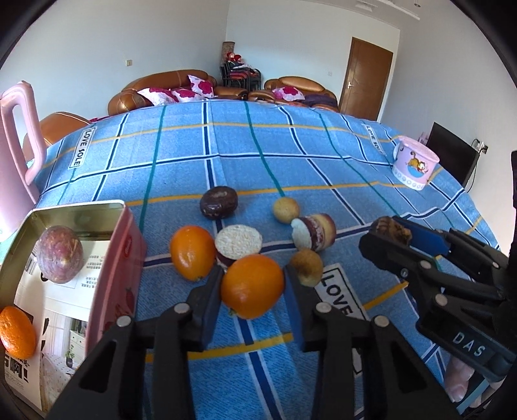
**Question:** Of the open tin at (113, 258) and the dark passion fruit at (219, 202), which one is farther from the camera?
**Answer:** dark passion fruit

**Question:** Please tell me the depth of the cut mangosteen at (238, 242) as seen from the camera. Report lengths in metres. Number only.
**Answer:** 0.136

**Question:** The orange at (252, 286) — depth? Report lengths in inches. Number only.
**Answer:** 3.9

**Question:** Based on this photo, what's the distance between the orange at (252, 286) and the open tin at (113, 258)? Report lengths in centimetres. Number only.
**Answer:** 8.7

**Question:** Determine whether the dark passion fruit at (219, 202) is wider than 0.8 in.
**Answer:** Yes

